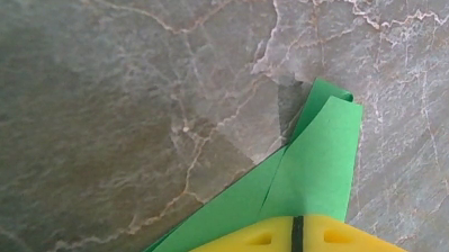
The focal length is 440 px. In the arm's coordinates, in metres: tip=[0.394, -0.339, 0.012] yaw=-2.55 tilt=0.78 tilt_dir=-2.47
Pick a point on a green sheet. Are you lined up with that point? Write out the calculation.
Green sheet: pixel (306, 178)
Spot straight below the gripper: (289, 232)
Error right in the image ≈ 0.002 m
Error up in the image ≈ 0.014 m
Image right, in the arm's axes = (cos(yaw), sin(yaw)) = (cos(-2.55), sin(-2.55)) = (-0.830, -0.558)
Image up, in the arm's axes = (-sin(yaw), cos(yaw)) = (0.558, -0.830)
Move = error right · image right + error up · image up = 0.002 · (-0.830, -0.558) + 0.014 · (0.558, -0.830) = (0.006, -0.013) m
Target = tip + move = (0.394, -0.339) + (0.006, -0.013) = (0.400, -0.352) m
Distance to move = √(0.006² + (-0.013)²) = 0.014 m
Lined up (within 0.02 m)? 0.014 < 0.02, so yes
